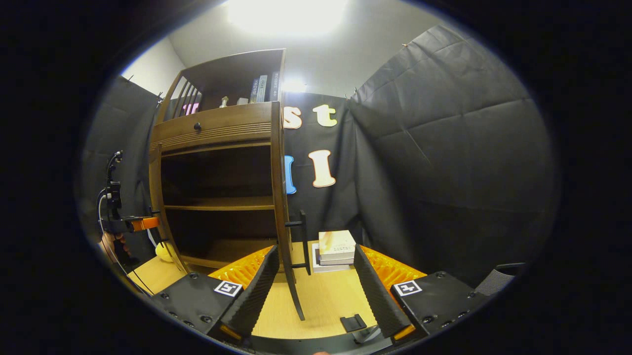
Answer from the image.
Operator: Say the depth of the spot at (375, 197). Roughly is fine.
Robot: Approximately 101 cm.
Operator: Depth of the spot at (324, 116) from the viewer? Roughly is fine.
Robot: Approximately 133 cm.
Operator: What distance separates the spot at (352, 227) from the camera? Roughly is fine.
Robot: Approximately 124 cm.
Operator: distance camera the spot at (335, 195)
Roughly is fine.
Robot: Approximately 129 cm.
Operator: What's the camera's distance to the spot at (436, 99)? Roughly is fine.
Robot: Approximately 42 cm.
Operator: Give the 3D distance separating the spot at (352, 227) and the spot at (436, 99). Roughly is fine.
Robot: Approximately 117 cm.
Operator: Report the depth value at the spot at (269, 216). Roughly is fine.
Robot: Approximately 83 cm.
Operator: What's the distance from my viewpoint to the spot at (344, 111)? Roughly is fine.
Robot: Approximately 137 cm.
